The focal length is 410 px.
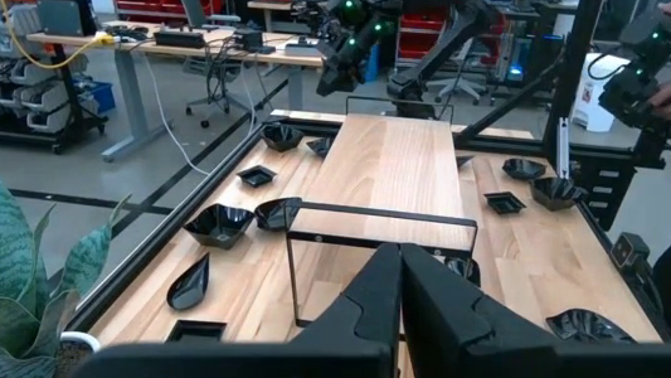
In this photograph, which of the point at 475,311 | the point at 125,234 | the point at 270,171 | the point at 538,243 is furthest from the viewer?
the point at 125,234

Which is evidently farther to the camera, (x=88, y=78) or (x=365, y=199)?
(x=88, y=78)

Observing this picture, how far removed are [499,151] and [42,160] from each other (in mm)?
2902

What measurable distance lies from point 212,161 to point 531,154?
87.86 inches

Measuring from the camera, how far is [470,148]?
1.013m

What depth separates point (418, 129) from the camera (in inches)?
28.33

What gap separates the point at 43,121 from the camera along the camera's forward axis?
2.804 metres

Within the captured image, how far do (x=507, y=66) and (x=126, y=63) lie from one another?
3456 mm

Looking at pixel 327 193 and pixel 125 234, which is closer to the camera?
pixel 327 193

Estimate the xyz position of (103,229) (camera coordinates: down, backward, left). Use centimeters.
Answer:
(3.7, -37.8, 20.6)

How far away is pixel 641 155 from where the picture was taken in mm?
954

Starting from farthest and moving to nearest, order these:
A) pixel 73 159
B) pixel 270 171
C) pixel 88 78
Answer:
pixel 88 78
pixel 73 159
pixel 270 171

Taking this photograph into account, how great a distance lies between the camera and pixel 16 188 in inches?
96.86

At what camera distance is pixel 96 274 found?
36.6cm

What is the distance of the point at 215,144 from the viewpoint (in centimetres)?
299.6

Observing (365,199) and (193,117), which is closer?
(365,199)

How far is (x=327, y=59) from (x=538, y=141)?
22.75 inches

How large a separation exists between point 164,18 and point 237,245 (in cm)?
475.9

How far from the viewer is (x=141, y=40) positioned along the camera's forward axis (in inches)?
93.82

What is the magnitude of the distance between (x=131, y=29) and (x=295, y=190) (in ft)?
7.678

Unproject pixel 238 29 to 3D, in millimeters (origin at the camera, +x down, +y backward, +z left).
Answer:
(-920, -2409, 555)

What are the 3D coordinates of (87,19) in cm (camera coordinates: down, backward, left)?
(-98.7, -248.4, 144.1)

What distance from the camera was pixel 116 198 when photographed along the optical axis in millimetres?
2384
